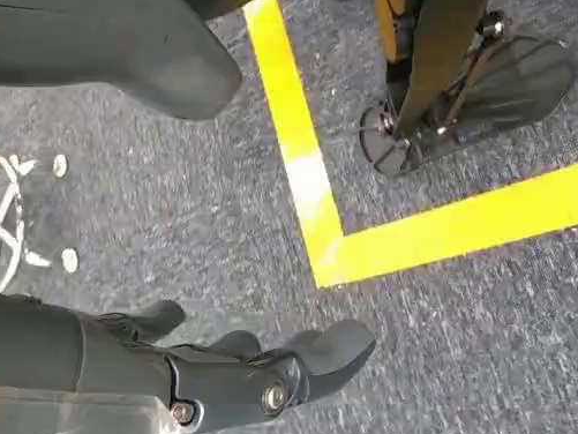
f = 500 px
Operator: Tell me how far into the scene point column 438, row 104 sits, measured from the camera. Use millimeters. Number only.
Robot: 543
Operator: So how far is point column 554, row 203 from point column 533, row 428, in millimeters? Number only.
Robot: 242
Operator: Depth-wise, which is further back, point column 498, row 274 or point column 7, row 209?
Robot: point column 7, row 209
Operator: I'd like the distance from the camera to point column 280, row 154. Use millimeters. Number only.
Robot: 714
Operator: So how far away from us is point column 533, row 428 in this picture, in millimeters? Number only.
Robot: 567
